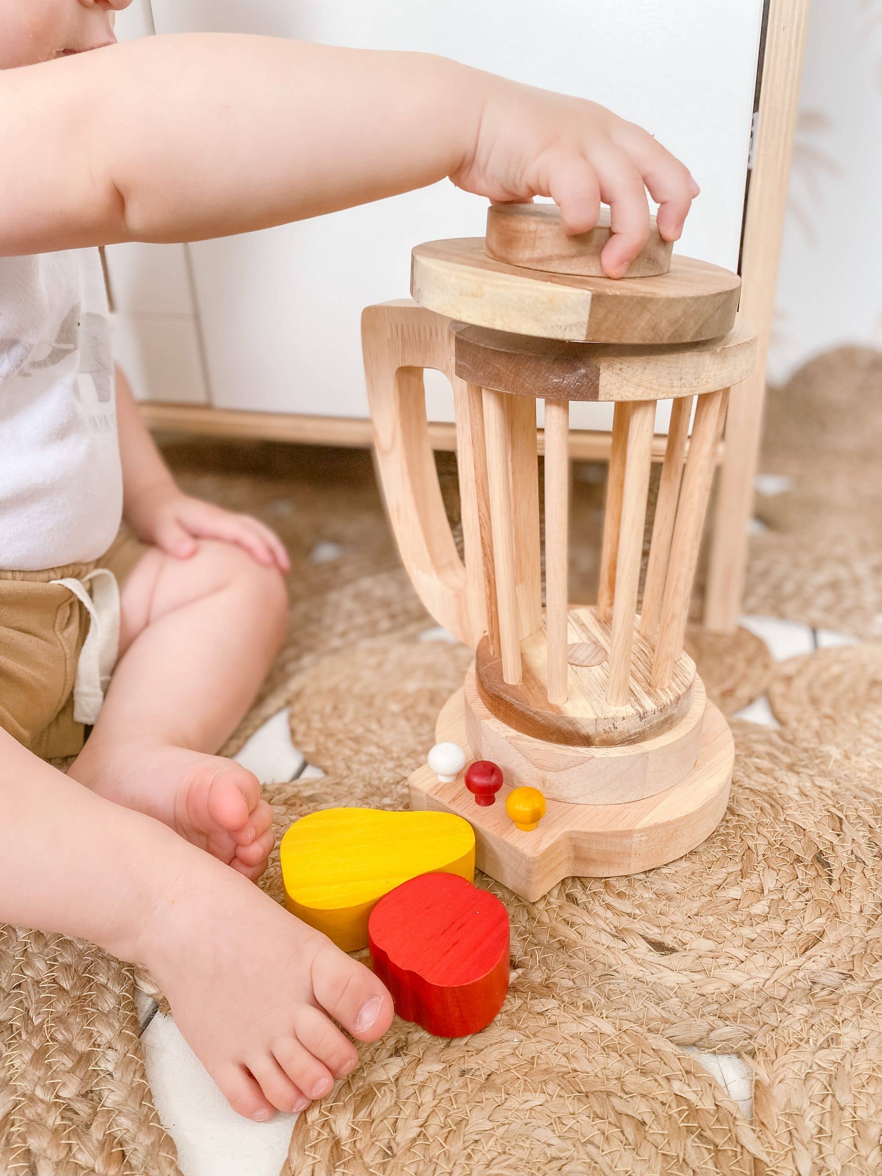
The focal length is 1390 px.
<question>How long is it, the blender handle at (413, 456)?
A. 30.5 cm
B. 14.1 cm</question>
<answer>B. 14.1 cm</answer>
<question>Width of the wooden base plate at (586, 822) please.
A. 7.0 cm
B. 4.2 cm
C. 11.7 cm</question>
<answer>C. 11.7 cm</answer>
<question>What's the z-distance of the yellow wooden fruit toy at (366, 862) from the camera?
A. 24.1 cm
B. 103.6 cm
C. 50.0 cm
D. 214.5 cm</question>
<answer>C. 50.0 cm</answer>
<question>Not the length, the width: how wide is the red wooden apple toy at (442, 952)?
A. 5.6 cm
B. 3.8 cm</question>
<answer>A. 5.6 cm</answer>
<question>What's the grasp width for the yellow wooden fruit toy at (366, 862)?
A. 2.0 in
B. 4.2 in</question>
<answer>A. 2.0 in</answer>
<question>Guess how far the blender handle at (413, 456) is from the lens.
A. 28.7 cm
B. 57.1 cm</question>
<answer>B. 57.1 cm</answer>
